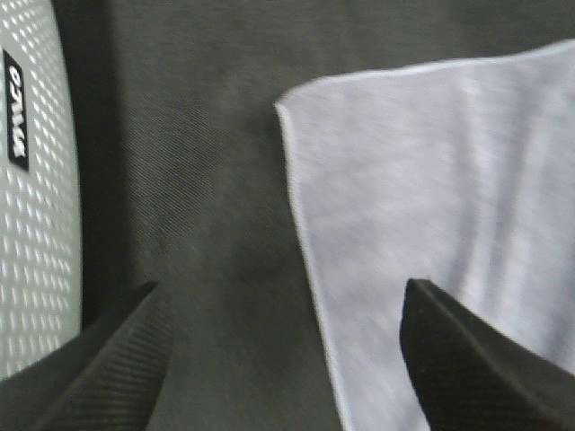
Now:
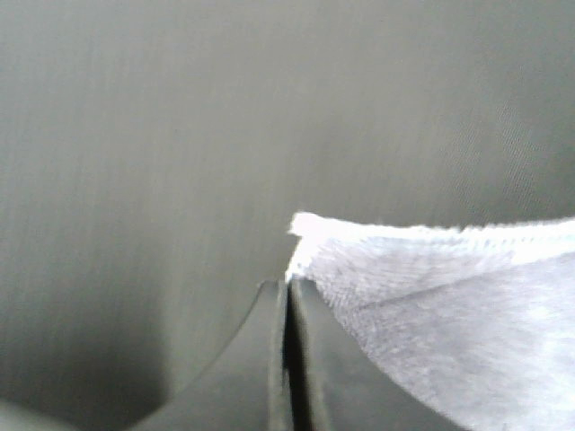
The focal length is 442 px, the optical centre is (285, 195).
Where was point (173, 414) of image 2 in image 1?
on the gripper
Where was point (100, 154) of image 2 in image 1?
out of view
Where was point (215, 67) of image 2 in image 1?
out of view
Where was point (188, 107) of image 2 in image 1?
out of view
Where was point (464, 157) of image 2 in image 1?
out of view
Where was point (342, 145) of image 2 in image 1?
out of view
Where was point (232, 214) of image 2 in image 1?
out of view
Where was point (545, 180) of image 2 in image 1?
out of view
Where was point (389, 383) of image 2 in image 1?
on the gripper
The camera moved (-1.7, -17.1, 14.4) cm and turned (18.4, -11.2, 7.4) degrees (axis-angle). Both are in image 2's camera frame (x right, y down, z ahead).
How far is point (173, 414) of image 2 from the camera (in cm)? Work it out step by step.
In image 1: it moves with the camera, so can't triangulate
Estimated depth ≈ 6.2 cm
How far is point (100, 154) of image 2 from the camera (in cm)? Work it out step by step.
In image 1: out of view, so can't triangulate
Estimated depth ≈ 38.2 cm
